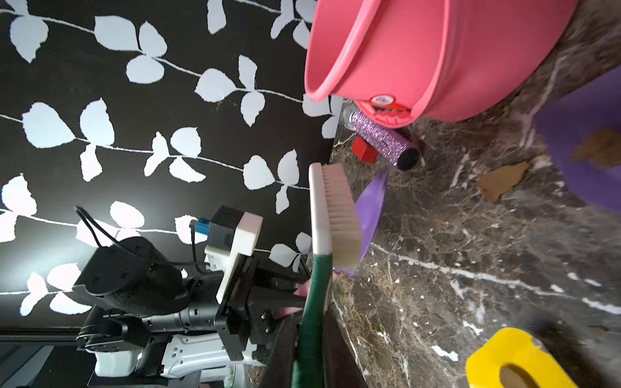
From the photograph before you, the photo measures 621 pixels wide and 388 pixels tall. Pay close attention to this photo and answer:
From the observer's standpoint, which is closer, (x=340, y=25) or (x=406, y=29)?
(x=406, y=29)

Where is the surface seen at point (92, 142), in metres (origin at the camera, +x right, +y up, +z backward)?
(-0.545, 0.136, -0.549)

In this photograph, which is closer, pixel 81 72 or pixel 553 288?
pixel 553 288

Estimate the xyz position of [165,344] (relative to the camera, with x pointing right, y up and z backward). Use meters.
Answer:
(-0.282, -0.267, -0.430)

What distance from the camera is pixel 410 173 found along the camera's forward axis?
1.060 feet

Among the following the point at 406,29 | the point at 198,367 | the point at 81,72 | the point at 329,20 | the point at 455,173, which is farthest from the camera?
the point at 81,72

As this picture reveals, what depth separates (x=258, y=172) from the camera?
0.667m

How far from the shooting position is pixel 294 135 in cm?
67.3

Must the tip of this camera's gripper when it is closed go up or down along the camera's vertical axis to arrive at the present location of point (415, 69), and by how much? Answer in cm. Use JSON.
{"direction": "up", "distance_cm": 15.1}

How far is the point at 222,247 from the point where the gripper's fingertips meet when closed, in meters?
0.146

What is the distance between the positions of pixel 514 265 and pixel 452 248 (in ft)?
0.189

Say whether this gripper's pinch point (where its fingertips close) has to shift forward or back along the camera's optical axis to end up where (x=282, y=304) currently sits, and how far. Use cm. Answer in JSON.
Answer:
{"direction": "forward", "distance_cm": 13.7}

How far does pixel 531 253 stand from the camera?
0.178 metres

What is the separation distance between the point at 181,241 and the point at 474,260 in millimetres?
693

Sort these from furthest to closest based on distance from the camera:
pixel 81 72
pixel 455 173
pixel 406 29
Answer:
pixel 81 72 → pixel 455 173 → pixel 406 29

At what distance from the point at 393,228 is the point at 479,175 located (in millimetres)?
138

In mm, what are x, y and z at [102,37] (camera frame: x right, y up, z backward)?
(-489, 361, -517)

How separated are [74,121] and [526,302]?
34.17 inches

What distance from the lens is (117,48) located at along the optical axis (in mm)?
529

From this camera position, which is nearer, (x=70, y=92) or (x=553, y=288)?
(x=553, y=288)

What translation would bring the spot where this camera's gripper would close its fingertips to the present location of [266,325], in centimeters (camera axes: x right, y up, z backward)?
(-4.6, -7.9, -14.4)

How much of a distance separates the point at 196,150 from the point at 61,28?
0.362 metres

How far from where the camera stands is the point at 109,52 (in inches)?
20.71

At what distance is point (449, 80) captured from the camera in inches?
7.11

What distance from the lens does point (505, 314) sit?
0.188m

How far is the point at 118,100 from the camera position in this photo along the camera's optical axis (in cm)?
54.8

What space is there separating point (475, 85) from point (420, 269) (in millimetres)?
198
